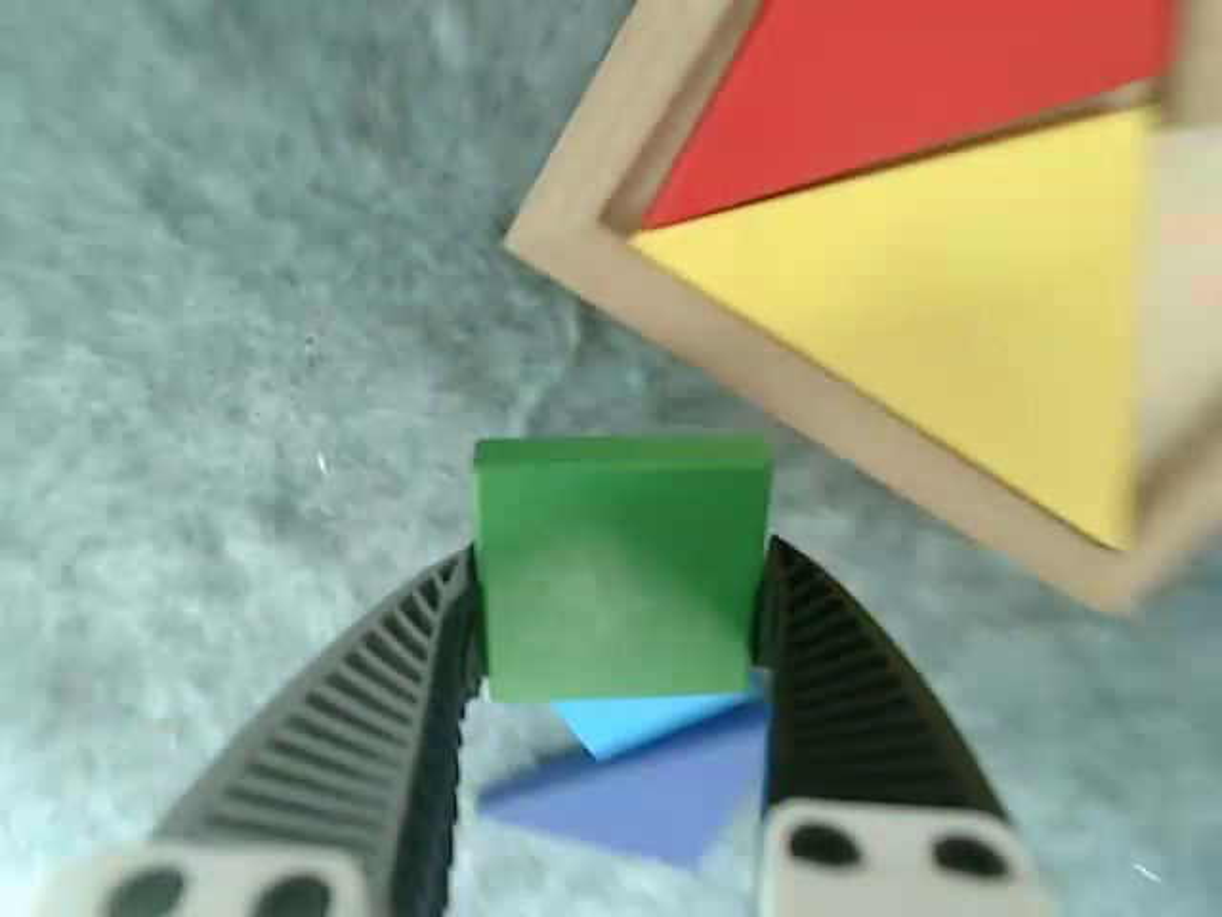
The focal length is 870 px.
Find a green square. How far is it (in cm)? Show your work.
Position in the image: (617, 545)
Opposite edges: (480, 569), (760, 569)
Span in pixels = 760 - 480 = 280 px
Actual span ≈ 3.7 cm
Depth = focal length * actual span / span in pixels = 870 * 3.7 / 280 = 11.5 cm
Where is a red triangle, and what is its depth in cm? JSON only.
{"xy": [1007, 56], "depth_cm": 10.2}
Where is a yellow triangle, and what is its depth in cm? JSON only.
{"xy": [961, 281], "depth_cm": 11.9}
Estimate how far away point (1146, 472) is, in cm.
14.3
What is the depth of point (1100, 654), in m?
0.168
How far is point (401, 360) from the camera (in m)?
0.140
